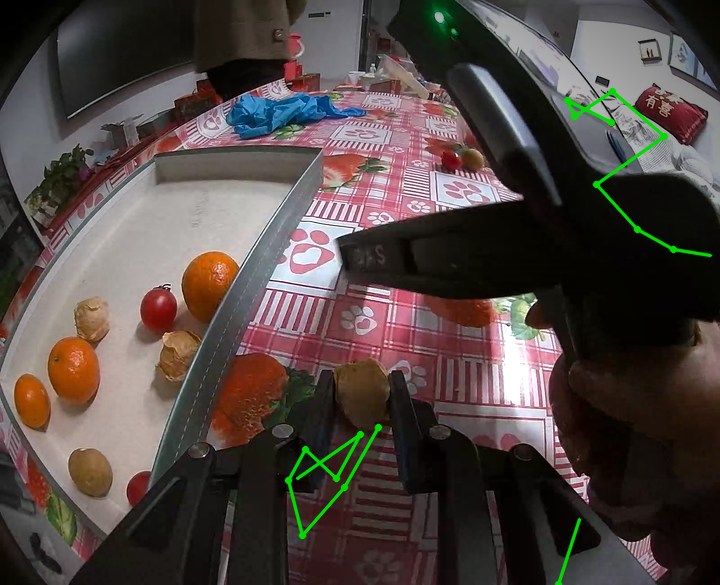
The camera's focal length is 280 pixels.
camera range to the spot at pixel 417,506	9.6 cm
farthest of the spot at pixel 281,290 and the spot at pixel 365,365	the spot at pixel 281,290
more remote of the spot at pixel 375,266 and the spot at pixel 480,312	the spot at pixel 480,312
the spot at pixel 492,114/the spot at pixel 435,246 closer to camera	the spot at pixel 492,114
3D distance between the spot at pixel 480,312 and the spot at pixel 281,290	12.1 cm
